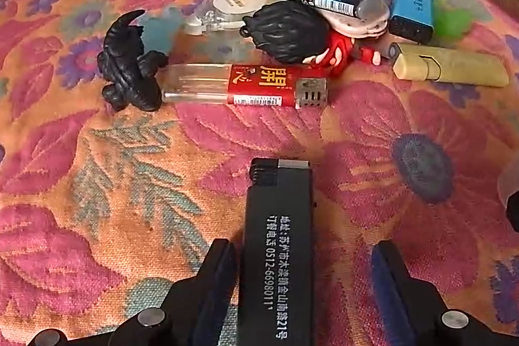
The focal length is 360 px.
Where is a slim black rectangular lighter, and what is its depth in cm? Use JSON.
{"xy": [278, 276], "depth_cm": 10.7}
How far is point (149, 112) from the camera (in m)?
0.15
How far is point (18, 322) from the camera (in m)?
0.09
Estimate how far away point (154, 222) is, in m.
0.12
